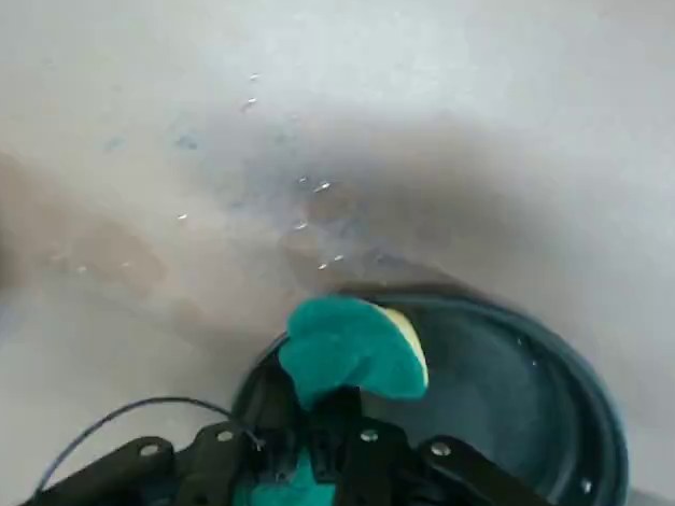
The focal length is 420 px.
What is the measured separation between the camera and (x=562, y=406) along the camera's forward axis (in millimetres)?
180

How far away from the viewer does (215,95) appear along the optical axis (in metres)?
0.164

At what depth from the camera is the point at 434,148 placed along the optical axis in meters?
0.159

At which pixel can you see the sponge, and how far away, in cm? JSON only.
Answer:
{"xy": [352, 347], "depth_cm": 13.4}

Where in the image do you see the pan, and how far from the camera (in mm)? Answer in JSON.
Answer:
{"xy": [528, 393], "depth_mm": 183}

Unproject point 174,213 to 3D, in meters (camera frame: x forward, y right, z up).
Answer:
(0.180, -0.070, 0.017)

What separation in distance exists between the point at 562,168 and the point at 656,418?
4.78 inches

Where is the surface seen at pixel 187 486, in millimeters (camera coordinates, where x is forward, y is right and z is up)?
(82, -30, -46)

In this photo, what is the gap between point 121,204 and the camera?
18.2 cm

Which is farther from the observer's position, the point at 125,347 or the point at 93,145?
the point at 125,347

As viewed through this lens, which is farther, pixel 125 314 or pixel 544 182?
pixel 125 314

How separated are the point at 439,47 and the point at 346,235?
0.256 feet

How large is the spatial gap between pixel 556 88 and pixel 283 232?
0.116 meters

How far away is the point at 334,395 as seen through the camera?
0.128 metres

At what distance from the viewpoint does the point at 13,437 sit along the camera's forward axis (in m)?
0.234

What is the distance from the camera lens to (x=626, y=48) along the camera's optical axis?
142mm

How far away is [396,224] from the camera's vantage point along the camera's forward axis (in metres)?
0.170

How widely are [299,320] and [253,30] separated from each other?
0.108 metres

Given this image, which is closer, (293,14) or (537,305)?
(293,14)
